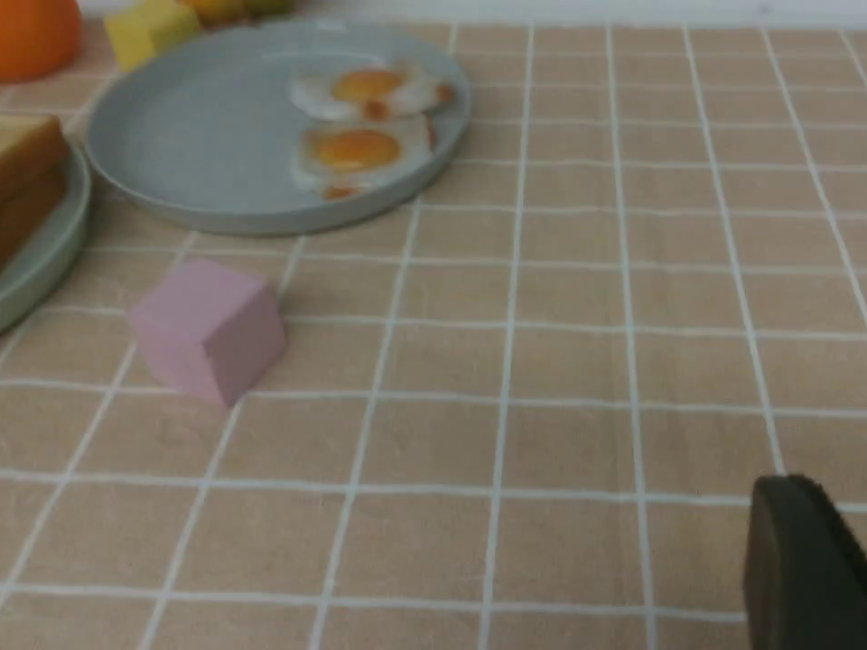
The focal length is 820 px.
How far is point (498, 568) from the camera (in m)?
0.251
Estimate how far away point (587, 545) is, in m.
0.256
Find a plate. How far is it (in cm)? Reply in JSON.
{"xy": [196, 127], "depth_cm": 42.3}
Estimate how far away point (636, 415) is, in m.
0.293
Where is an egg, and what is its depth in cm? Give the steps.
Position in the image: (385, 91)
Edge pixels: (295, 104), (444, 81)
Size in pixels = √((444 − 295)² + (104 − 81)²) = 151 px
True size ≈ 7.9 cm
Depth = focal length × true size / size in pixels = 820 × 7.9 / 151 = 42.9 cm
